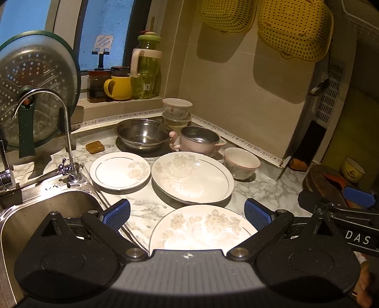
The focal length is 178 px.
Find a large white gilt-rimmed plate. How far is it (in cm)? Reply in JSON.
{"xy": [191, 178], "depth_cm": 46.4}
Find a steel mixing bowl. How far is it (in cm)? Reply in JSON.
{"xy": [144, 135], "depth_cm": 59.1}
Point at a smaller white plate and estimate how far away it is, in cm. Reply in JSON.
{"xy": [119, 170], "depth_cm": 43.1}
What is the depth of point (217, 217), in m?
0.330
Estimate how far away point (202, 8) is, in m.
0.429
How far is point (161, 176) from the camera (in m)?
0.435
